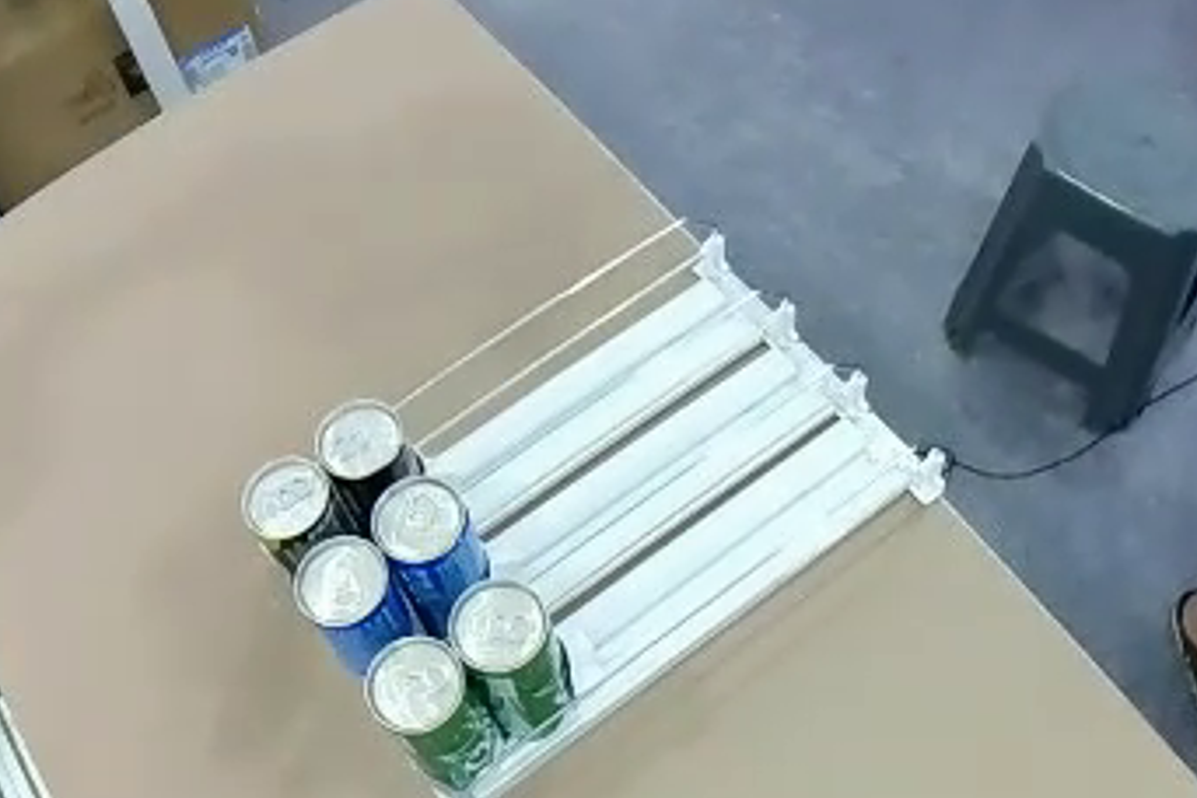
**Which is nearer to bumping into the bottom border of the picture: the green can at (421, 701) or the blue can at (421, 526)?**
The green can

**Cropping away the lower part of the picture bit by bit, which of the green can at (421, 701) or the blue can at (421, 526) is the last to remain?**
The blue can

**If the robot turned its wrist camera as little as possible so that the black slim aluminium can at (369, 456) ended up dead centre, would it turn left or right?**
Left

